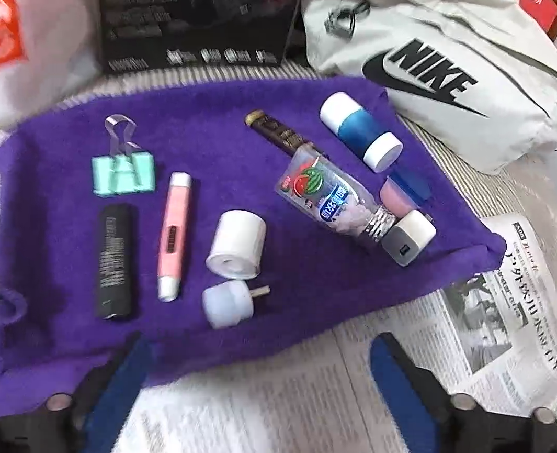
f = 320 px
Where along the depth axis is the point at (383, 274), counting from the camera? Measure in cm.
about 21.4 centimeters

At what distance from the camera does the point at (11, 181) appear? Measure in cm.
about 16.2 centimeters

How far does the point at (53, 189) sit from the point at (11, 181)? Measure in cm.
about 3.6 centimeters

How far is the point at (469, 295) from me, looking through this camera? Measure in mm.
about 227 millimeters

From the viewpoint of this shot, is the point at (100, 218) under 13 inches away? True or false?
true

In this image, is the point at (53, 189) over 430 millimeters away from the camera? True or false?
false

